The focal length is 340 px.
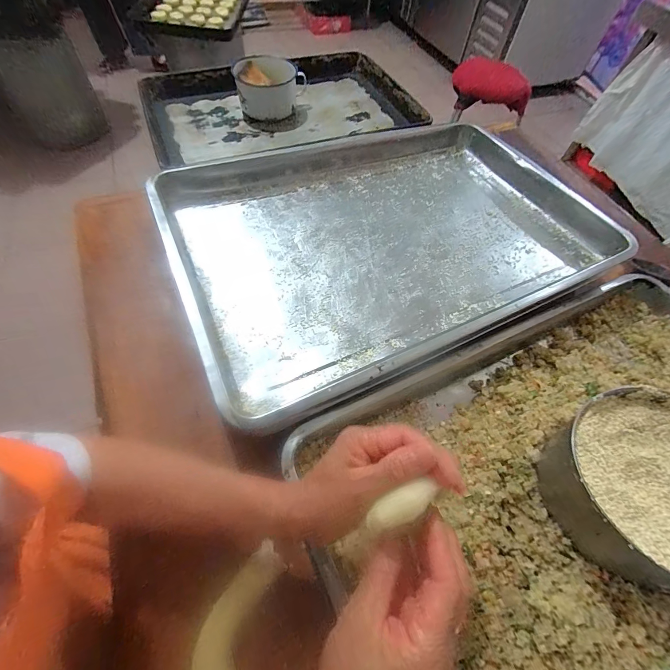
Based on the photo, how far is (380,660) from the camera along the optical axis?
0.574 feet

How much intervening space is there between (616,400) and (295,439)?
0.287 metres

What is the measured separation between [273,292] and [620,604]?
436mm

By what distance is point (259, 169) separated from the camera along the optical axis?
1.691ft

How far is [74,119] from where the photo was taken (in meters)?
1.598

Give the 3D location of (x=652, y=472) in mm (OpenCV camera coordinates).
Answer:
(250, 109, 265)

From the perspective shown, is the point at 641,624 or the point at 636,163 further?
the point at 636,163

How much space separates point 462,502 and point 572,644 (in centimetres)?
11.4

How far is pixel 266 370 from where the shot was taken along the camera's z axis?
15.02 inches

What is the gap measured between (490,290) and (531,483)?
0.254m

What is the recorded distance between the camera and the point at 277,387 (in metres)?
0.373

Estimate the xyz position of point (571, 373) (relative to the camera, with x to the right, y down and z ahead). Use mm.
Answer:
(291, 48, 413)

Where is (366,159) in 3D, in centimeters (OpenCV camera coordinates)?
(5.6, -30.8, 59.2)

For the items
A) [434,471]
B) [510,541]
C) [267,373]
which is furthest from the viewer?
[267,373]

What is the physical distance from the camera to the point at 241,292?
0.430 m

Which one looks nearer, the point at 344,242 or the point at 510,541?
the point at 510,541

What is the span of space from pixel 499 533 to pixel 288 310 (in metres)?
0.321

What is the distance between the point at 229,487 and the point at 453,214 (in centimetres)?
51.4

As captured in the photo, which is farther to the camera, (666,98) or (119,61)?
(119,61)

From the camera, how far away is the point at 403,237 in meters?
0.518

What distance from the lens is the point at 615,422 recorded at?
0.282 meters

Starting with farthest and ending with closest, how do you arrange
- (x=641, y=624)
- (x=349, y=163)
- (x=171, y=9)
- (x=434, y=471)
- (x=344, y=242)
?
(x=171, y=9) > (x=349, y=163) > (x=344, y=242) > (x=641, y=624) > (x=434, y=471)

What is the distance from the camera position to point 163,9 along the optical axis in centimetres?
141.4
